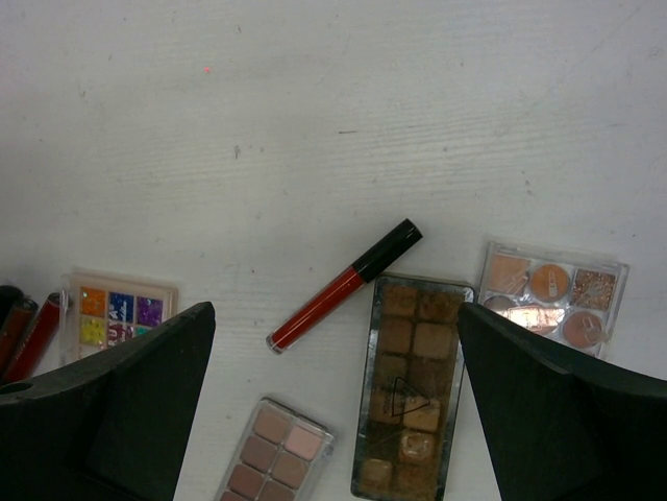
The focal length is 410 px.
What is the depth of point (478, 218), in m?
0.212
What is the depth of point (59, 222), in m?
0.252
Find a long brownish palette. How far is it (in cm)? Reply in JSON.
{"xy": [409, 386], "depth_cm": 22.3}
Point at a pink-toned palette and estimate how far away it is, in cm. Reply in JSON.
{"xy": [276, 454], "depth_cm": 24.2}
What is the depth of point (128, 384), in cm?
9.0
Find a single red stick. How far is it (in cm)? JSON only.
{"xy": [344, 284], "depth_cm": 21.8}
